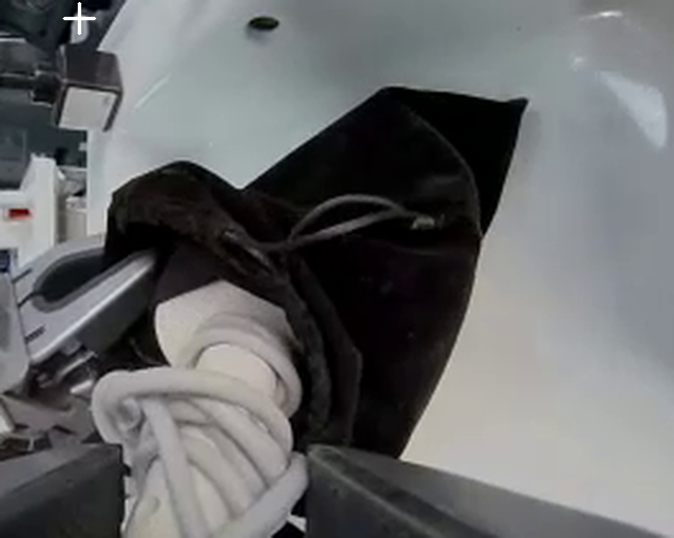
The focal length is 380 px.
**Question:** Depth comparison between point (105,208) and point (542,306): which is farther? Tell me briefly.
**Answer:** Of point (105,208) and point (542,306), the camera is farther from point (105,208).

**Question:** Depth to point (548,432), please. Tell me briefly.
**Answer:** Point (548,432) appears at a camera distance of 21.3 cm.

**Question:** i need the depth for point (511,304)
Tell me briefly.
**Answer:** Relative to the camera, point (511,304) sits at a depth of 22.3 cm.

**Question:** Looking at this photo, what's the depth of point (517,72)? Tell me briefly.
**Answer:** In camera coordinates, point (517,72) has a depth of 20.4 cm.

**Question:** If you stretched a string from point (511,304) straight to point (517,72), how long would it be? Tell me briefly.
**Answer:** From point (511,304) to point (517,72) it is 12.7 cm.

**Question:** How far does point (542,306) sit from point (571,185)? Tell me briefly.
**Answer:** Between point (571,185) and point (542,306), the distance is 6.5 cm.

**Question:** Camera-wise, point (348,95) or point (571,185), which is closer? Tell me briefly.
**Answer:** For point (348,95) versus point (571,185), closer to the camera is point (571,185).

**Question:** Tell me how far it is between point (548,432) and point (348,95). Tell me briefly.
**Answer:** Measured in 3D, the distance from point (548,432) to point (348,95) is 25.8 cm.

